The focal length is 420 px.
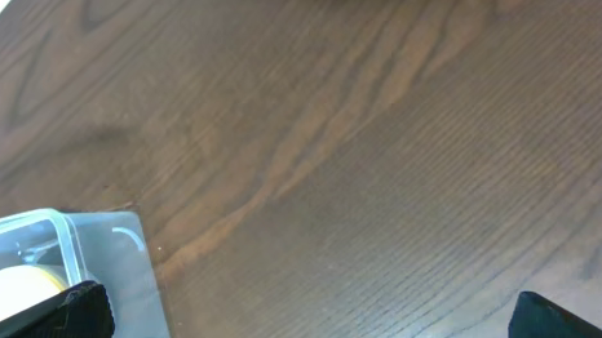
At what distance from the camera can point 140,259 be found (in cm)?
37.0

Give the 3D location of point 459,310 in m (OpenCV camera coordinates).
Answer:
(0.116, 0.104, 0.305)

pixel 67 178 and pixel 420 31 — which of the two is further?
pixel 67 178

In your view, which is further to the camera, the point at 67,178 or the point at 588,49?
the point at 67,178

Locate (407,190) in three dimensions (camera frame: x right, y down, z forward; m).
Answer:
(0.081, 0.016, 0.316)

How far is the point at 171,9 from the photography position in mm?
379

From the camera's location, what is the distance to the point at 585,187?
0.920ft

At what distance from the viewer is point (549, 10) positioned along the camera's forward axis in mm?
287

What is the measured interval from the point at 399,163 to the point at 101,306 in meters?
0.255

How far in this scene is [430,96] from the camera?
311mm

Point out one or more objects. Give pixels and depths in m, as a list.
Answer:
- container (38, 241): 0.357 m

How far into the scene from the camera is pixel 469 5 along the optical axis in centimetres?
30.3

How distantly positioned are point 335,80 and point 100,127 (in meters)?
0.233

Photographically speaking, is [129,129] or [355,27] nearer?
[355,27]

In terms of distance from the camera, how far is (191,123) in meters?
0.373

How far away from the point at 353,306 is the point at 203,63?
0.790ft

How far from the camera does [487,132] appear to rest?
0.982 feet

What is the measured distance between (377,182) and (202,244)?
6.42 inches
